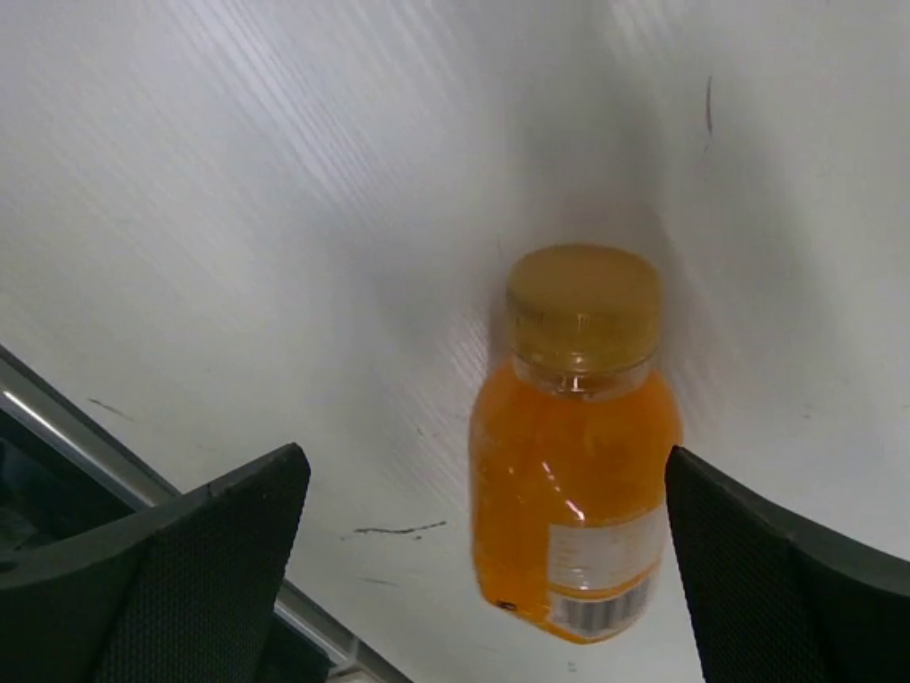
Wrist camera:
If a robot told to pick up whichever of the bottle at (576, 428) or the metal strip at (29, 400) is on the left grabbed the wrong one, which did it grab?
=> the bottle
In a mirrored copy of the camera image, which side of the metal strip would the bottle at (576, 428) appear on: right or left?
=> left
